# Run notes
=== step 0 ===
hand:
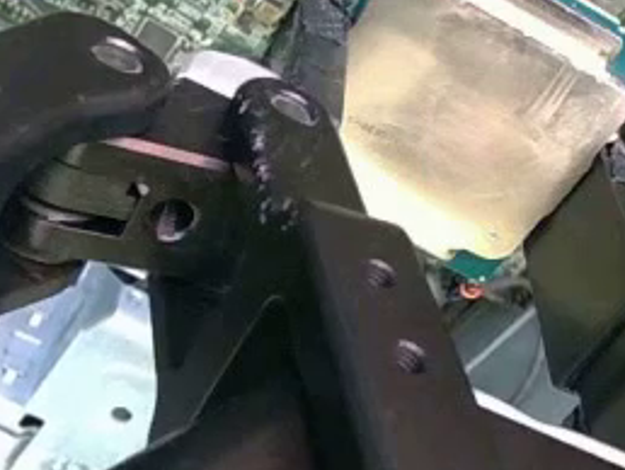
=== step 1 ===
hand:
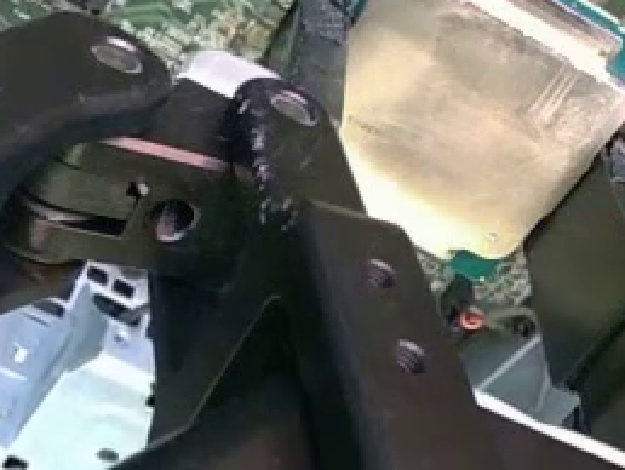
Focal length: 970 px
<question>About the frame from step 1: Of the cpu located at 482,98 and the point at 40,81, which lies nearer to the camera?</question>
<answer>The point at 40,81 is closest.</answer>
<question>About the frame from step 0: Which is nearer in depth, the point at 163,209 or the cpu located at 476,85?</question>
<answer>The point at 163,209 is the nearer one.</answer>
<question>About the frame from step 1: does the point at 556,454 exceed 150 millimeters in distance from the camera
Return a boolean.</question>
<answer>False</answer>
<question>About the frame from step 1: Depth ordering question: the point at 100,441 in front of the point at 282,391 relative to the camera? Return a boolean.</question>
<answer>False</answer>
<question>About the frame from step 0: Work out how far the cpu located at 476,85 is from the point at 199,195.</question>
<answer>It's about 50 millimeters.</answer>
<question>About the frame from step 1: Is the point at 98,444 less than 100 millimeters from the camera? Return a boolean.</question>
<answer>False</answer>
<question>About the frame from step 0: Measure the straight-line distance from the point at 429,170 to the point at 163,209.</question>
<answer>I'd say 52 millimeters.</answer>
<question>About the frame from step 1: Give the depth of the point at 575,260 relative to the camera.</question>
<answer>Depth: 140 millimeters.</answer>
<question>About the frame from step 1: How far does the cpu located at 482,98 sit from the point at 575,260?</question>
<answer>I'd say 28 millimeters.</answer>
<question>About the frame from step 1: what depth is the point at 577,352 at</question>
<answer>Estimated at 130 millimeters.</answer>
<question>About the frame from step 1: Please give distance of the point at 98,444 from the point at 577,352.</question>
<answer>They're about 181 millimeters apart.</answer>
